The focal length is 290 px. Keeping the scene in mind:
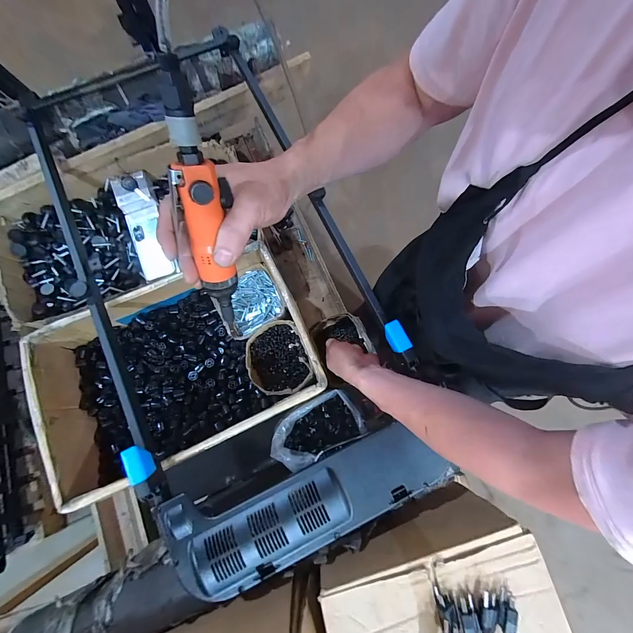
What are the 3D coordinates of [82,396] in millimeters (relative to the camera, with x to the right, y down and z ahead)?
(-505, 174, 631)

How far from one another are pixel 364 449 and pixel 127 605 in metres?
0.46

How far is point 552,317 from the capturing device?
25.8 centimetres

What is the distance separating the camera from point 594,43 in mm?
179

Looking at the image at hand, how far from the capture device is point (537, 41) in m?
0.21

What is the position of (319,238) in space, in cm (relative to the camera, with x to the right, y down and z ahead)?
(1.8, -43.0, 160.9)

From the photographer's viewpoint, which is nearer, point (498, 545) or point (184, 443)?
point (498, 545)

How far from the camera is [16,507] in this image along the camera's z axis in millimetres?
1180

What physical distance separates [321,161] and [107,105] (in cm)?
71.2

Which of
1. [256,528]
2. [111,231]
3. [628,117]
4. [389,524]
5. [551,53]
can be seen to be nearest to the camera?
[628,117]

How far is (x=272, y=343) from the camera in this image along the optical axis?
0.70 m

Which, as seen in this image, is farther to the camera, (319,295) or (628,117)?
(319,295)

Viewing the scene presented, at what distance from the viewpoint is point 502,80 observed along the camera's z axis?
241 millimetres

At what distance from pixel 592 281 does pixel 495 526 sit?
0.45 m

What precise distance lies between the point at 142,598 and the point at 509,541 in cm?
59.7

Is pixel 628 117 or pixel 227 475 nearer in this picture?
pixel 628 117

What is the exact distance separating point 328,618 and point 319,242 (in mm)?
1472

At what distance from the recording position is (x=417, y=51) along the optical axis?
11.40 inches

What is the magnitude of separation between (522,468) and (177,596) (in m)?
0.57

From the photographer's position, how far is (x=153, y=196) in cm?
75.0

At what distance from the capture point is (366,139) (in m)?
0.36

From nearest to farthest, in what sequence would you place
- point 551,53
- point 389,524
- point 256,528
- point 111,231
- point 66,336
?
point 551,53
point 256,528
point 389,524
point 66,336
point 111,231

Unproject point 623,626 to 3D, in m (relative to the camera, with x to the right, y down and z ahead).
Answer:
(1.279, 1.296, 1.218)
